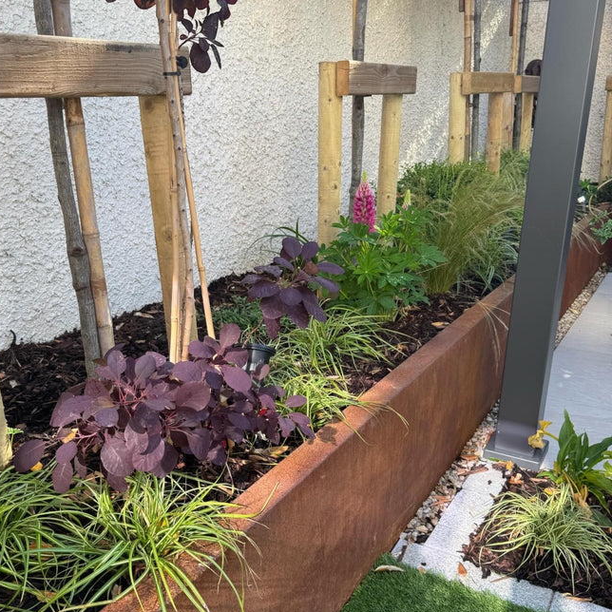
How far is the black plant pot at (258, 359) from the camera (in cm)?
207.4
